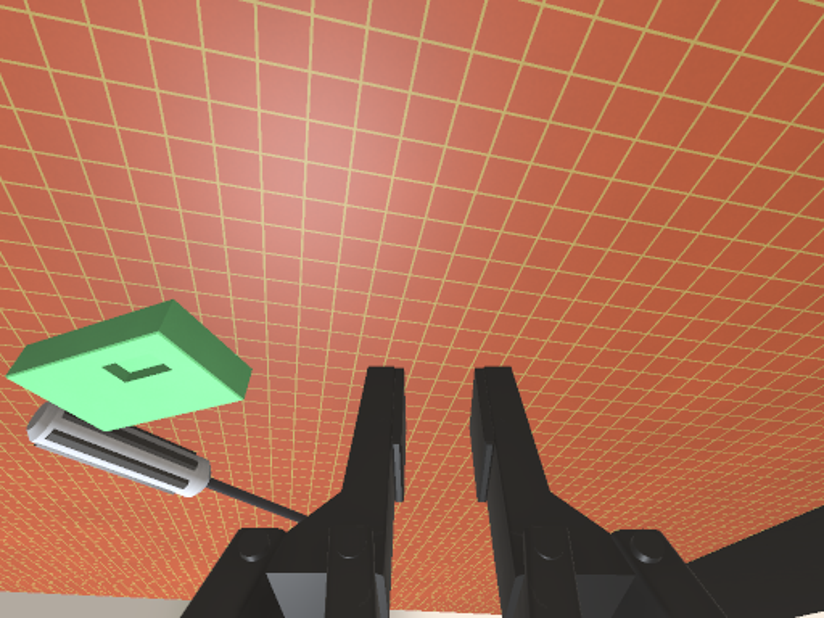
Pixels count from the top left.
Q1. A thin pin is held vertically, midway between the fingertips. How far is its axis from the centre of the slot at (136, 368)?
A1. 3.7 inches.

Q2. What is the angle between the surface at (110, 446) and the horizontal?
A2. 68°.

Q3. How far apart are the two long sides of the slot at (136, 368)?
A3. 0.4 inches.

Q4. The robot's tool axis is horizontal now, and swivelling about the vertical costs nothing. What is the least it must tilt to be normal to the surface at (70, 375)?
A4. 90°.

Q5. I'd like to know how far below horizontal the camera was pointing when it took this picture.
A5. 42°.

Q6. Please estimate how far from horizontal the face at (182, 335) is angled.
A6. 90°.

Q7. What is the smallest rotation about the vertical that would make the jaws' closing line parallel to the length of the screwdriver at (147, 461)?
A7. 56°.

